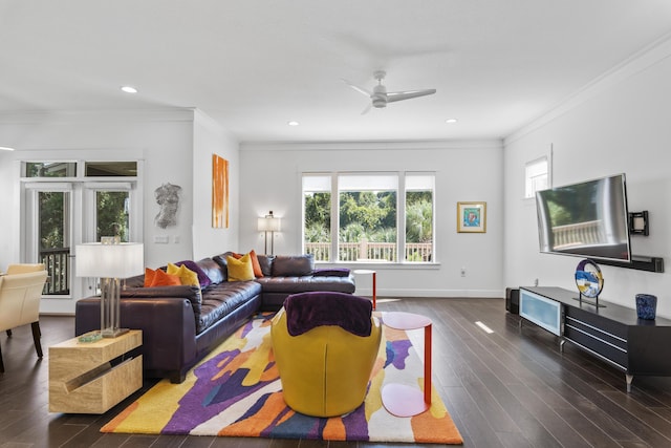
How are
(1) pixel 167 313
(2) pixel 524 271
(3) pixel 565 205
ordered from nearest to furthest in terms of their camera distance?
(1) pixel 167 313, (3) pixel 565 205, (2) pixel 524 271

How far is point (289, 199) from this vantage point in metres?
6.86

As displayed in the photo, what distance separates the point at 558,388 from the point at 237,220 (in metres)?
5.66

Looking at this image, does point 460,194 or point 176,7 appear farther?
point 460,194

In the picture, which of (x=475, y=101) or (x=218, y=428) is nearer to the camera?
(x=218, y=428)

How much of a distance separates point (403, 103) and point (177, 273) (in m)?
3.48

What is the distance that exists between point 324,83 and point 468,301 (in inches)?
177

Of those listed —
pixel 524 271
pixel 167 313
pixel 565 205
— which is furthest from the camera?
pixel 524 271

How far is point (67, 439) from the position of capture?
2199 millimetres

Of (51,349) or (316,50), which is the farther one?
(316,50)

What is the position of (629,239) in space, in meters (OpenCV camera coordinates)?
(2.70, 0.14, 3.21)

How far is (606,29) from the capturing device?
2.90 metres

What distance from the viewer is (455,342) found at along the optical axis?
4.05 m

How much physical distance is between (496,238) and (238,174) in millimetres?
5101

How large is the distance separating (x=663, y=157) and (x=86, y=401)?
16.6 feet

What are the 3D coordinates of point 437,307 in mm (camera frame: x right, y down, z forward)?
(1681, 1379, 5750)

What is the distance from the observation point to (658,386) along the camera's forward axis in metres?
2.93

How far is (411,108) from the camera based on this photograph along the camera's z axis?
4828 millimetres

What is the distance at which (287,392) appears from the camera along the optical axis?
8.18 feet

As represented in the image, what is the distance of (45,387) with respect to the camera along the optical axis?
2.91m

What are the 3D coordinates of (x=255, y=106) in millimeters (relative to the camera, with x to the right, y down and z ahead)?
(-1111, -1627, 4844)

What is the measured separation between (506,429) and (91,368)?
9.48 feet

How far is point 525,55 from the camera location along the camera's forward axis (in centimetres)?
333
